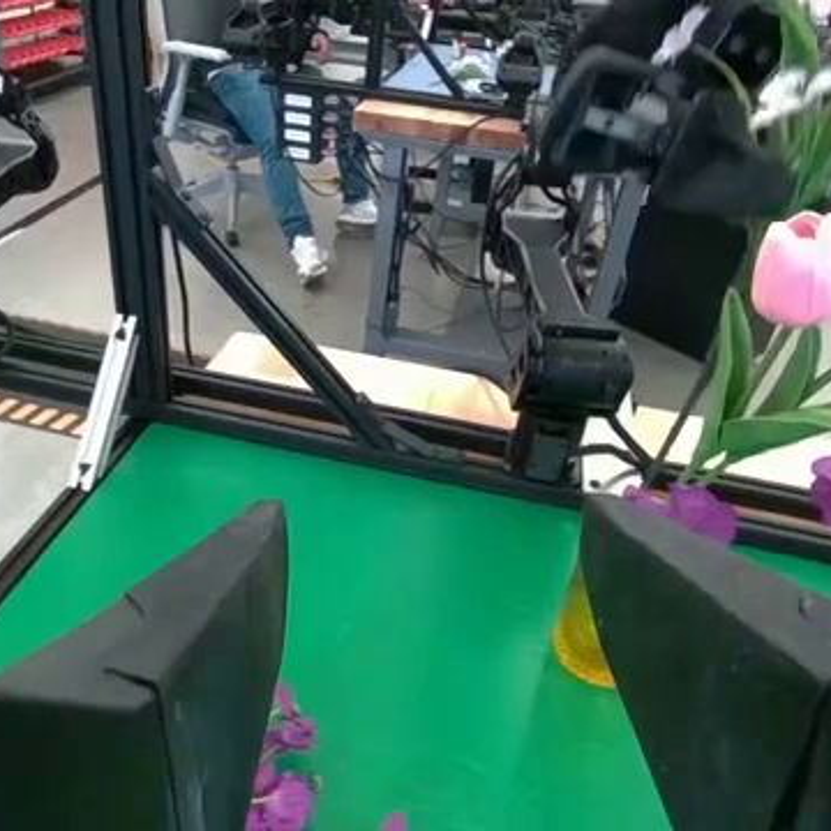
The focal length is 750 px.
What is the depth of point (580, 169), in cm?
41.2
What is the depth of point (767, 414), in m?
0.342
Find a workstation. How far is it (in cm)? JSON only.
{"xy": [430, 465], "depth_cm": 64.6}
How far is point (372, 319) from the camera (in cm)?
209.6
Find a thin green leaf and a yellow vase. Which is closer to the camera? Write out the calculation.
Thin green leaf: pixel (788, 391), depth ≈ 33.2 cm
Yellow vase: pixel (578, 647), depth ≈ 48.6 cm
Comparison: 33.2 < 48.6
Closer: thin green leaf
